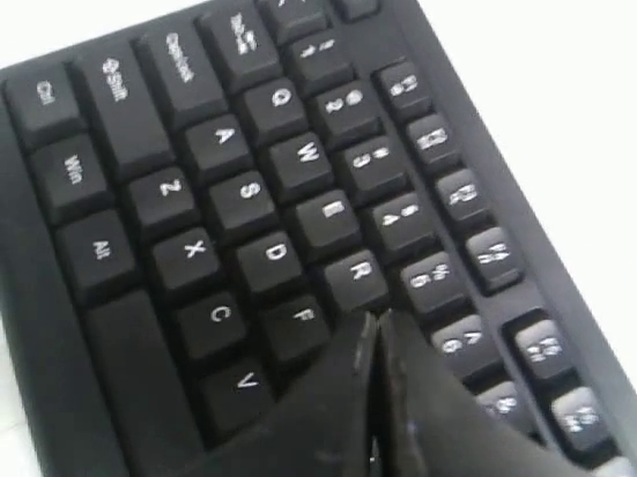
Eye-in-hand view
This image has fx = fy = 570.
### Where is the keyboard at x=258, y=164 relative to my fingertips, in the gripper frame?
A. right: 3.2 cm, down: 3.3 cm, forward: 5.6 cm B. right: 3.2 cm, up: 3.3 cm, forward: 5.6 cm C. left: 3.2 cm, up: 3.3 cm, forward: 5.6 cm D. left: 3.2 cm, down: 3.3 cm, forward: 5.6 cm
C

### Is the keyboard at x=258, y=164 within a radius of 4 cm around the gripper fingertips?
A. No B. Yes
A

